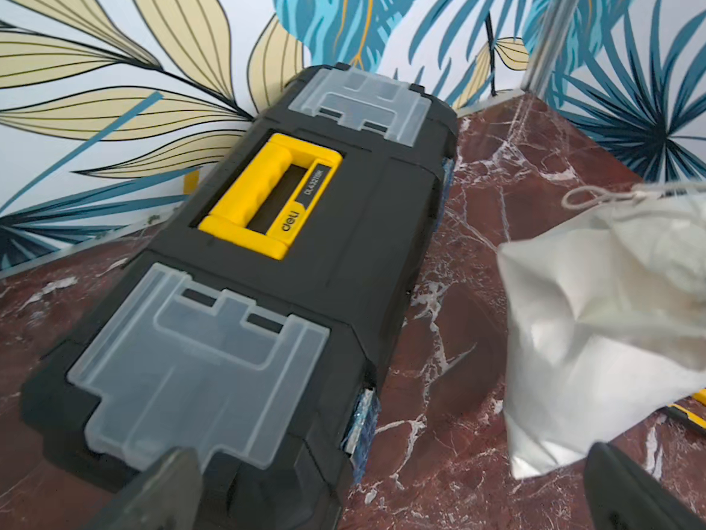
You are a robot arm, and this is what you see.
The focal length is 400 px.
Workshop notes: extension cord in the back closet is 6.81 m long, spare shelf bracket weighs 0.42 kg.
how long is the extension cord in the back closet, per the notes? The extension cord is 6.81 m long.
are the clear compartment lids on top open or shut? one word Shut
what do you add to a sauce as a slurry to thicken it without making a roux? Cornstarch mixed with cold water
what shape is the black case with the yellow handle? It's a long rectangular box with angled corners.
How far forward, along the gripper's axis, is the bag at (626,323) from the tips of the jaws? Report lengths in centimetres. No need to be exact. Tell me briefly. Approx. 9 centimetres.
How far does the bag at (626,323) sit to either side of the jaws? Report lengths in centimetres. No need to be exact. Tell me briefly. Just about 11 centimetres right.
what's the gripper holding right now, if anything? Nothing
